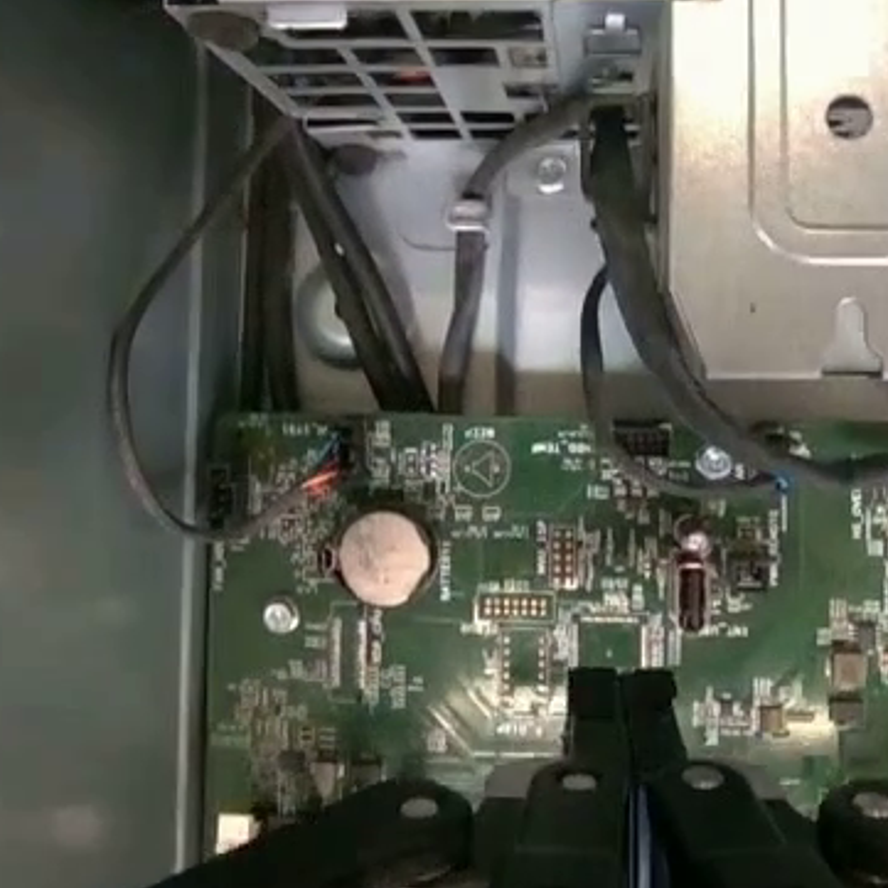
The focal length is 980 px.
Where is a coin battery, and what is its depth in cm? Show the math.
Pixel: (384, 557)
Edge pixels: (349, 523), (417, 591)
Span in the image = sqrt((417 - 349)^2 + (591 - 523)^2) = 96 px
Actual span ≈ 2.0 cm
Depth = focal length * actual span / span in the image = 980 * 2.0 / 96 = 20.4 cm
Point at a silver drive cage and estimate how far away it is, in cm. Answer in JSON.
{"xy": [849, 94], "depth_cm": 13.3}
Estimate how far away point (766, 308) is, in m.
0.132
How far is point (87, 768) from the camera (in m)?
0.168
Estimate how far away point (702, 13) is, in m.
0.134
